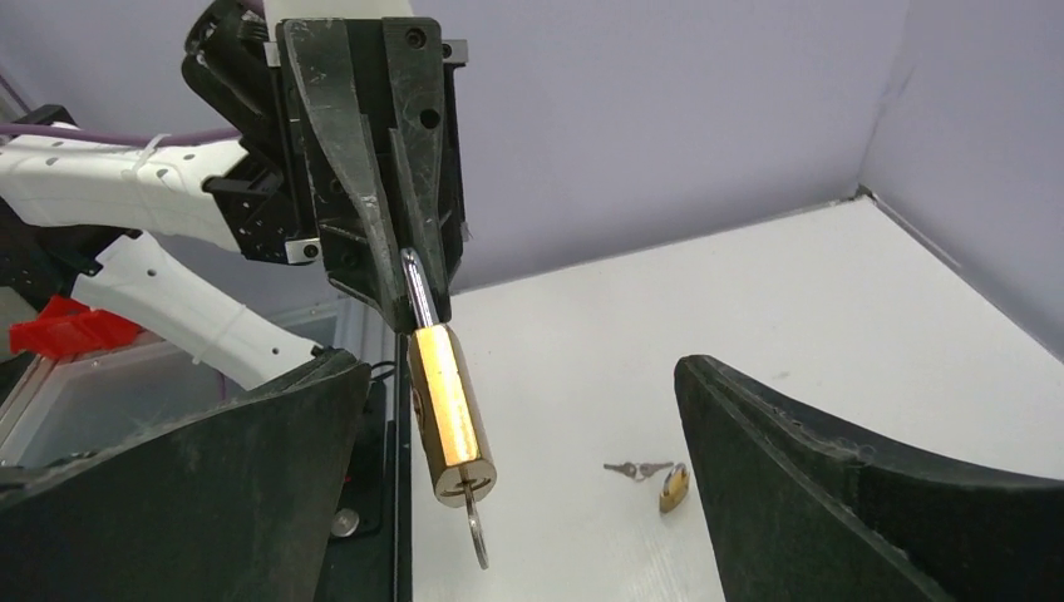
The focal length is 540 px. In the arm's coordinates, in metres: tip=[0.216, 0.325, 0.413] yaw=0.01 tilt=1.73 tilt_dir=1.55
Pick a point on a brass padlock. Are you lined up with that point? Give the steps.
Brass padlock: pixel (452, 414)
Going straight down, the gripper lands: below the picture
Error right in the picture ≈ -0.017 m
Error up in the picture ≈ -0.016 m, ignoring height (the point only appears above the landing spot because of the viewpoint)
Picture right, in the arm's axes = (cos(yaw), sin(yaw)) = (cos(0.01), sin(0.01)) = (1.000, 0.010)
Picture up, in the arm's axes = (-sin(yaw), cos(yaw)) = (-0.010, 1.000)
Move = error right · picture right + error up · picture up = -0.017 · (1.000, 0.010) + (-0.016) · (-0.010, 1.000) = (-0.017, -0.016) m
Goal = tip + move = (0.216, 0.325) + (-0.017, -0.016) = (0.199, 0.309) m
Length of the move = √((-0.017)² + (-0.016)²) = 0.023 m
Lined up (within 0.02 m)? 0.023 ≥ 0.02, so no
